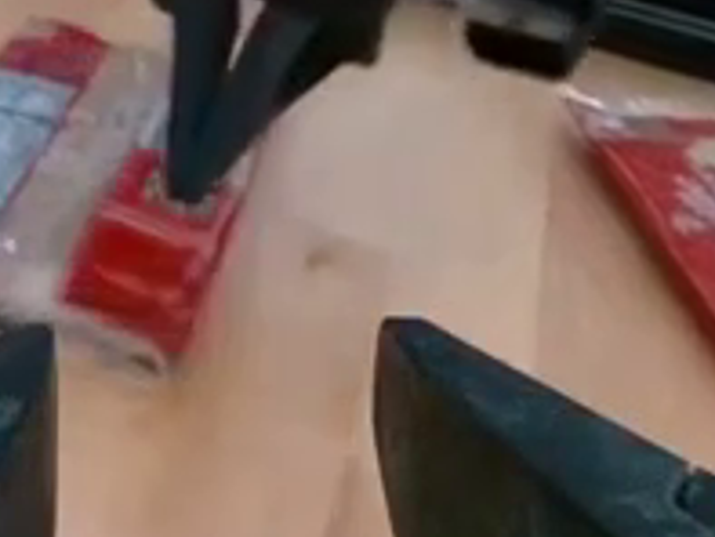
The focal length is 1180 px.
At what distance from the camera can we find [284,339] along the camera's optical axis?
1.181 feet

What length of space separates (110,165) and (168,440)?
0.339ft

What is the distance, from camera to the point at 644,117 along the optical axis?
0.504 meters

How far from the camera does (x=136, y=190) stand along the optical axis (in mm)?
336

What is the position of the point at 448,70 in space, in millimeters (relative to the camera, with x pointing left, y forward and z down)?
(-37, 519, -85)

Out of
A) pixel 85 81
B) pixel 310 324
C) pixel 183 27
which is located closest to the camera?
pixel 183 27

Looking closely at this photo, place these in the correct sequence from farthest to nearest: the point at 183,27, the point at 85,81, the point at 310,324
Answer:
the point at 85,81, the point at 310,324, the point at 183,27

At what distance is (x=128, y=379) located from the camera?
1.081ft

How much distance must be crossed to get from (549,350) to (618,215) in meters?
0.092

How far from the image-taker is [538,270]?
1.383 feet

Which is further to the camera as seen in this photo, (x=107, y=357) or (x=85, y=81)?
(x=85, y=81)

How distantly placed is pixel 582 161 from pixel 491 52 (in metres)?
0.145

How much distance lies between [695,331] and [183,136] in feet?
0.644

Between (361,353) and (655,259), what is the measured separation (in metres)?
0.134

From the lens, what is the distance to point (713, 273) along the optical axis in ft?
1.387

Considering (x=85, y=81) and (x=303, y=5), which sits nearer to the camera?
(x=303, y=5)

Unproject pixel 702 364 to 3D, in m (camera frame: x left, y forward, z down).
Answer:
(-0.106, 0.406, 0.030)

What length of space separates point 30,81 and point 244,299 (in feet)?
0.374

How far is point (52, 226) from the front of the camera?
346 mm

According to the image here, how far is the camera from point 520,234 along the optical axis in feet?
1.432

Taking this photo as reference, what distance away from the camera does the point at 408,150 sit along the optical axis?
461 millimetres

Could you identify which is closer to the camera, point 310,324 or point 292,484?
point 292,484

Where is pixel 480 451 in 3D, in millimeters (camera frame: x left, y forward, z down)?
(-8, 87, 13)
